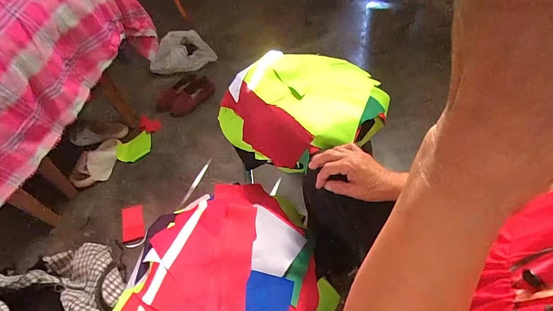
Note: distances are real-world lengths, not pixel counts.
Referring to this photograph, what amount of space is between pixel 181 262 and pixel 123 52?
100.9 cm

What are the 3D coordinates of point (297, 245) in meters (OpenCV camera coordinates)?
(0.040, 0.172, 0.612)

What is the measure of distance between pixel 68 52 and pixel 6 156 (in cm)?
33.0

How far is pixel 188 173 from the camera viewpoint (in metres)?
1.32

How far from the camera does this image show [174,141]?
1345mm

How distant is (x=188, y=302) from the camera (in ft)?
1.74

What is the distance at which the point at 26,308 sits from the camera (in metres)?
0.86

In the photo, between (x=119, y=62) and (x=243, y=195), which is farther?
(x=119, y=62)

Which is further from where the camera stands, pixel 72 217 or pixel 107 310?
pixel 72 217

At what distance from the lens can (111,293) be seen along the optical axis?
85.5 centimetres

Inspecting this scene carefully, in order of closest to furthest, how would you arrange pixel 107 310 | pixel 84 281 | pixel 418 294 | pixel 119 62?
pixel 418 294 < pixel 107 310 < pixel 84 281 < pixel 119 62

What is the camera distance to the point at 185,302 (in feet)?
1.75

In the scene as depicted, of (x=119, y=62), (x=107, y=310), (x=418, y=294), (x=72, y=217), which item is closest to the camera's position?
(x=418, y=294)

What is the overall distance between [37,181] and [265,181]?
0.77 metres

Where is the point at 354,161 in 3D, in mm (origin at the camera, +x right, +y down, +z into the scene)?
(121, 9, 500)

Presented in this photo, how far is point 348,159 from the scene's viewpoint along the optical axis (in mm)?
501

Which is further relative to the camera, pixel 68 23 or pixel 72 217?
pixel 72 217

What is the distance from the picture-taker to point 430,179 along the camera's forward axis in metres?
0.14

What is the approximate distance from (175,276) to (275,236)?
7.47 inches

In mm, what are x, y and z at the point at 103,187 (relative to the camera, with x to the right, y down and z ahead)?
(-677, 124, 1255)

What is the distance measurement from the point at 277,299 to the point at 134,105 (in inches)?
48.82

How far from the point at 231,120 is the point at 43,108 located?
0.55 m

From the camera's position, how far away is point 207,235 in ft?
1.96
